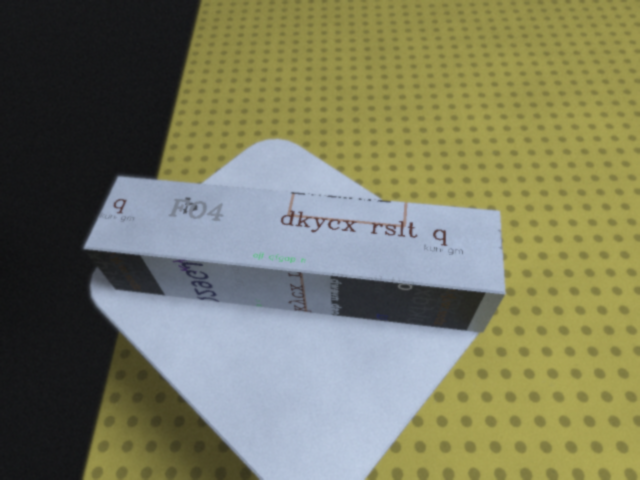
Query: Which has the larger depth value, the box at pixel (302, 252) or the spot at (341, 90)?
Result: The spot at (341, 90).
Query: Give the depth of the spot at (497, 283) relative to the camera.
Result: 199 millimeters.
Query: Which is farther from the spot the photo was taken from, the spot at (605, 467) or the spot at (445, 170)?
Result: The spot at (445, 170).
